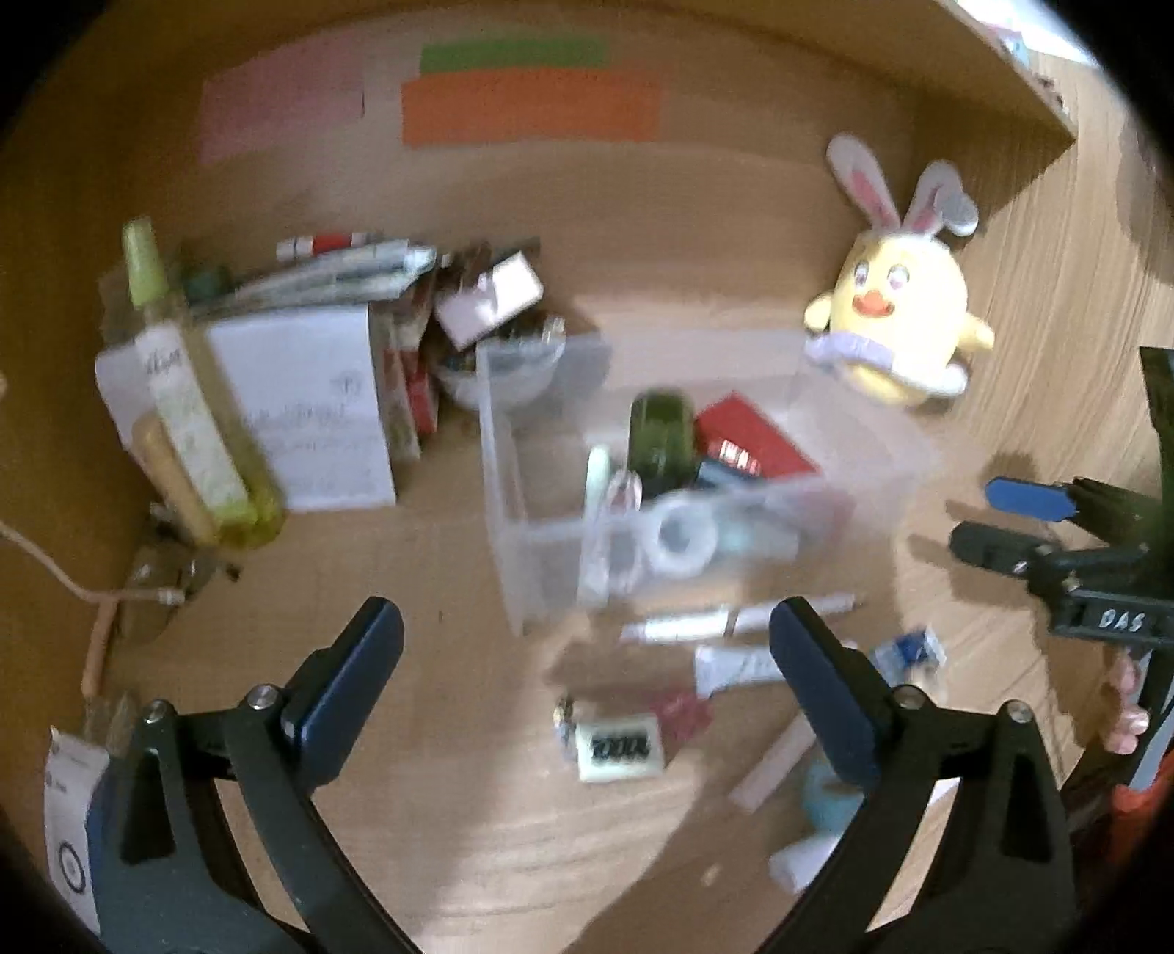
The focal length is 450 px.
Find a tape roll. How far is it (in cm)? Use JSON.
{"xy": [679, 536], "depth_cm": 18.9}
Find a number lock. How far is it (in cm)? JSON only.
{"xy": [620, 748], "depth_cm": 15.5}
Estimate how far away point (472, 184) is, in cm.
29.4
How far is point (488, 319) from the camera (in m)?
0.297
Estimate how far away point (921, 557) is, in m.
0.244
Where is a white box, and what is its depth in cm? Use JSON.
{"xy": [308, 411], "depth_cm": 22.7}
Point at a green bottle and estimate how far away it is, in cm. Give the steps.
Location: (660, 433)
Edges: (628, 447), (695, 440)
Span in the image = √((695 - 628)² + (447 - 440)²) = 67 px
Physical span ≈ 4.1 cm
Distance from the camera = focal length × physical span / span in the image = 450 × 4.1 / 67 = 27.5 cm
